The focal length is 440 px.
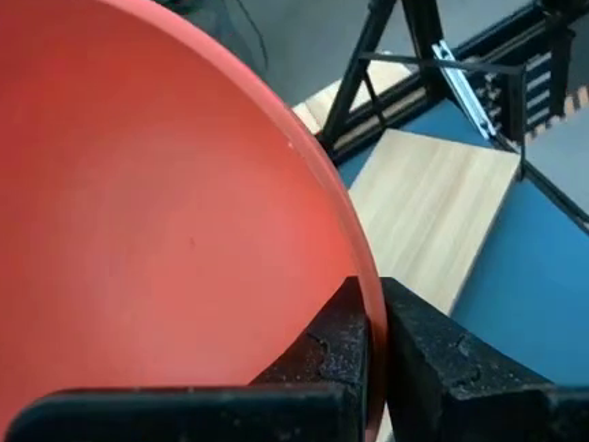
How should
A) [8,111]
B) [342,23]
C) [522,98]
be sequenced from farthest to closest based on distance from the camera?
[342,23], [522,98], [8,111]

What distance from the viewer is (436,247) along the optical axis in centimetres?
51.4

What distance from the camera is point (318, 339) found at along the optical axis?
0.072 meters

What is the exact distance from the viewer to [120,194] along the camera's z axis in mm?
144

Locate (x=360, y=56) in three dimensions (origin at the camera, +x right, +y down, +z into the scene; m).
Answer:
(0.091, -0.224, 0.597)

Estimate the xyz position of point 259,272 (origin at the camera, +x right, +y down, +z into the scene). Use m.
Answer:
(-0.010, 0.016, 0.135)

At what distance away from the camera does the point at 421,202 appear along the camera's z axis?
558 millimetres

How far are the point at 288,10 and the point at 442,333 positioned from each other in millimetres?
3026

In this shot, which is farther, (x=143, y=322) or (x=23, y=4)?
(x=143, y=322)

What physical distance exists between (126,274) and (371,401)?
97 mm

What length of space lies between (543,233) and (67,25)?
53.1 cm

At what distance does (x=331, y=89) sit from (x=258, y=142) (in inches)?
28.70

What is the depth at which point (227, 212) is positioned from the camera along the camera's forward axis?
0.445 feet

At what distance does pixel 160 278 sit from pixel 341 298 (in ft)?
0.261

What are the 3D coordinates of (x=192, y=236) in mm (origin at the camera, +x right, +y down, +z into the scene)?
(-32, 5, 143)

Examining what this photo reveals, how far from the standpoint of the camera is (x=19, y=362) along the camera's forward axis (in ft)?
0.483

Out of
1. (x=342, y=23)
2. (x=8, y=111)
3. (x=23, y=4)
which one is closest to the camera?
(x=23, y=4)

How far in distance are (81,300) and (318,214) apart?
89 millimetres

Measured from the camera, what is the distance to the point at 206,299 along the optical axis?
0.145 m

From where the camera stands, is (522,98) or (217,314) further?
(522,98)

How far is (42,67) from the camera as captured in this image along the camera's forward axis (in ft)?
0.401

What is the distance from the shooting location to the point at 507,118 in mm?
636

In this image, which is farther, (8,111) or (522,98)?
(522,98)
